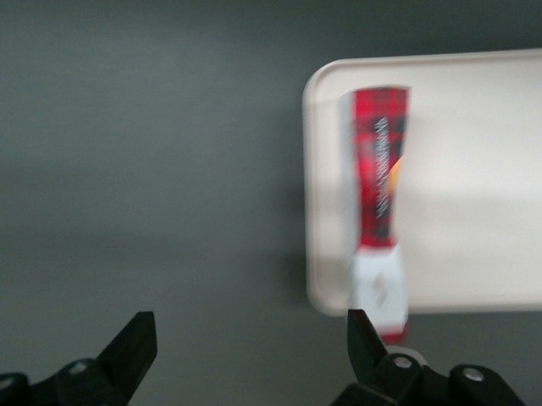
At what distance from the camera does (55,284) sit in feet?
1.243

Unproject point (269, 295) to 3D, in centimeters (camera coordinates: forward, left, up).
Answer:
(37.7, 0.4, -10.1)

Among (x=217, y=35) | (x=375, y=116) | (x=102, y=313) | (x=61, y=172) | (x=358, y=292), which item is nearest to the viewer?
(x=375, y=116)

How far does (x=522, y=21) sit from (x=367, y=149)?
0.218m

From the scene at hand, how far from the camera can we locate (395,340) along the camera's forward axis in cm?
28.7

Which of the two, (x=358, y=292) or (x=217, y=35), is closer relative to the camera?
(x=358, y=292)

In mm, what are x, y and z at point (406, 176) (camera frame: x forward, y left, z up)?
(344, -139, 33)

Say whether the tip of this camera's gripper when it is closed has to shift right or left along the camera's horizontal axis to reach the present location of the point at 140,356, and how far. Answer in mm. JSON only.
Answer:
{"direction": "left", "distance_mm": 41}

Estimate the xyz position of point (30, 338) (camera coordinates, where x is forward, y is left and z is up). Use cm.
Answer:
(39.4, 29.3, -15.9)

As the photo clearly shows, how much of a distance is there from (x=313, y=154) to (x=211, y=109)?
0.114m

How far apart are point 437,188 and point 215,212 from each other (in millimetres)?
238

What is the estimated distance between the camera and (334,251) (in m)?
0.363

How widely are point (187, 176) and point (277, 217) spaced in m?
0.105

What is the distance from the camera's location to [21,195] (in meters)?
0.357

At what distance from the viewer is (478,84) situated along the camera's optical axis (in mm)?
323

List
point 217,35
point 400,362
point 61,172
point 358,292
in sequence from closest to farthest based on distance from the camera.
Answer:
point 400,362 → point 358,292 → point 217,35 → point 61,172

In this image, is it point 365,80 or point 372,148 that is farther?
point 365,80

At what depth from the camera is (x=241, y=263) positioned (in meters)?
0.369

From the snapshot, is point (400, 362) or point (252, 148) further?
point (252, 148)

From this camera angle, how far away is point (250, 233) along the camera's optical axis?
1.185 feet

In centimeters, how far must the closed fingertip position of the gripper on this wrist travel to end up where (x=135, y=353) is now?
5.5

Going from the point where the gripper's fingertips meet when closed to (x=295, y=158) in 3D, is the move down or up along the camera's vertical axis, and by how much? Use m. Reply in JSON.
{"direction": "up", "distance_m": 0.103}

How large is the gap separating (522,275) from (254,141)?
0.332 metres

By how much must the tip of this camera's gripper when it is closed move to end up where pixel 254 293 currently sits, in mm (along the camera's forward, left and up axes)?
(213, 10, -46)

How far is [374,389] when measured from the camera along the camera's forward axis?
0.085 m

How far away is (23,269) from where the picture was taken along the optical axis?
0.375 meters

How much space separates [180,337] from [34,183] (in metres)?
0.237
